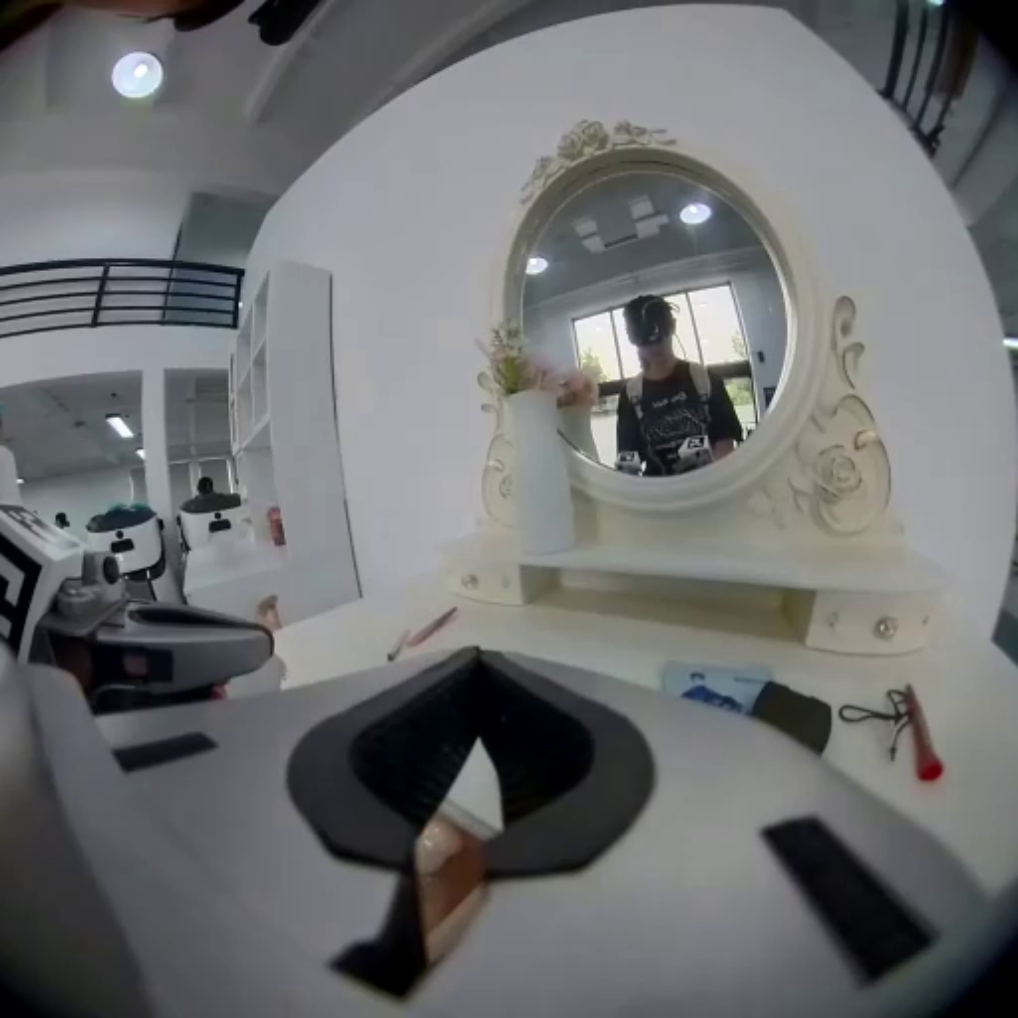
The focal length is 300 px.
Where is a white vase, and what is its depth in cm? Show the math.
Position in the image: (543, 490)
Opposite edges: (533, 390), (547, 550)
Apparent size = √((547 - 533)² + (550 - 390)²) = 161 px
Actual size ≈ 23.4 cm
Distance = focal length · actual size / apparent size = 300 · 23.4 / 161 = 43.6 cm
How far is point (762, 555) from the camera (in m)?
0.298
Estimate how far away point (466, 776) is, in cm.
18.3
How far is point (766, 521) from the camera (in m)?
0.321
